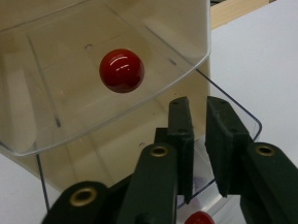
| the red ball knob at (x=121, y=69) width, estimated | 1.7 centimeters |
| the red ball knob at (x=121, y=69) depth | 8.6 centimeters |
